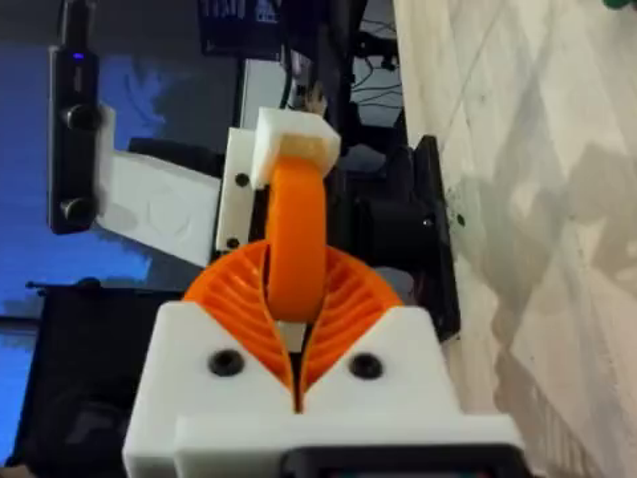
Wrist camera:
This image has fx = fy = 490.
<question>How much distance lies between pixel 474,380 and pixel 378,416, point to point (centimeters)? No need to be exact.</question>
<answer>29 centimeters</answer>
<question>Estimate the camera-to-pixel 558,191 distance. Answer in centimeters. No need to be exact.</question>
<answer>30 centimeters</answer>
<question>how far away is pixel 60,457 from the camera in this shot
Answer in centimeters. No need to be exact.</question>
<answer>108 centimeters</answer>
